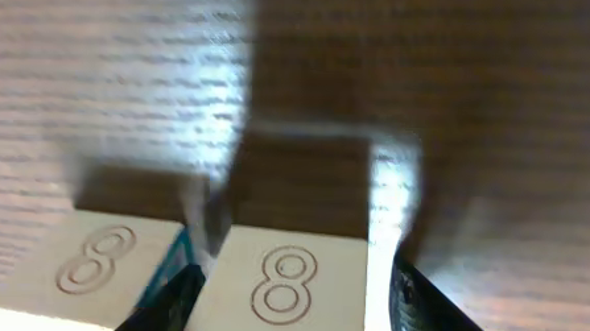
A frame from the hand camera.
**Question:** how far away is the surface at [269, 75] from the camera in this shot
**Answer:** Close to 76 millimetres.

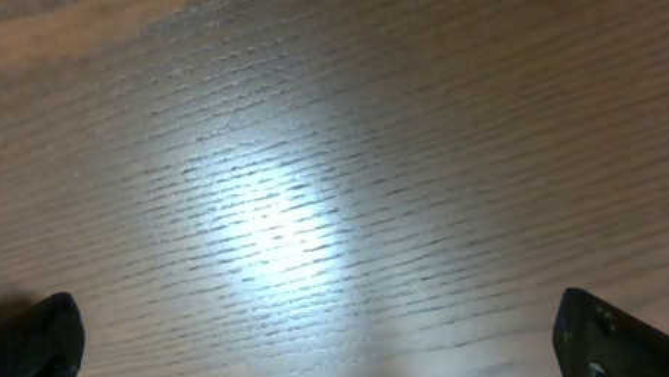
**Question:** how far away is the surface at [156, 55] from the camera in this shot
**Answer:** Close to 154 millimetres.

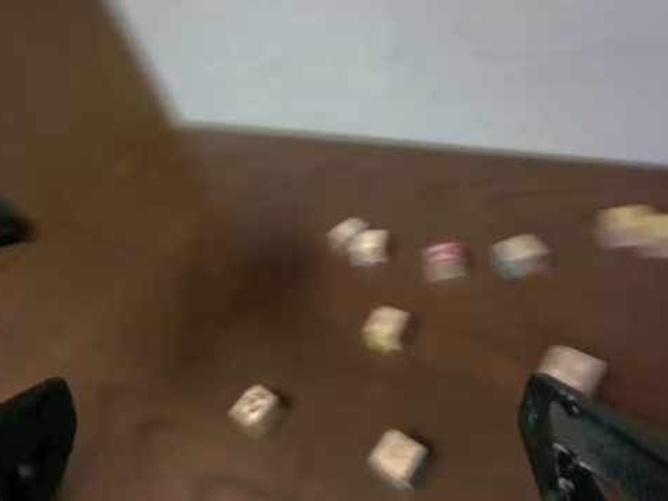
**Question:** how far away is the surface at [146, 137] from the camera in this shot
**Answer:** Close to 1042 millimetres.

